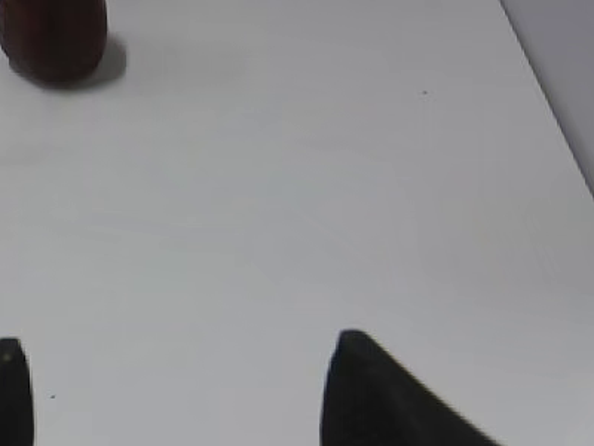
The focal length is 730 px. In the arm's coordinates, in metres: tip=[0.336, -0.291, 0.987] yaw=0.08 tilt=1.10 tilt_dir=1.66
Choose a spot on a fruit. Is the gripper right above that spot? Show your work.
Fruit: at (55, 12)
Spot straight below the gripper: below the picture
Error right in the picture: about -0.077 m
Error up in the picture: about 0.344 m
Picture right, in the arm's axes = (cos(yaw), sin(yaw)) = (cos(0.08), sin(0.08)) = (0.997, 0.080)
Picture up, in the arm's axes = (-sin(yaw), cos(yaw)) = (-0.080, 0.997)
Move = error right * picture right + error up * picture up = -0.077 * (0.997, 0.080) + 0.344 * (-0.080, 0.997) = (-0.104, 0.337) m
Goal = tip + move = (0.336, -0.291) + (-0.104, 0.337) = (0.232, 0.046) m
Length of the move = sqrt((-0.104)^2 + 0.337^2) = 0.353 m
Lined up (within 0.02 m)? 0.353 >= 0.02, so no
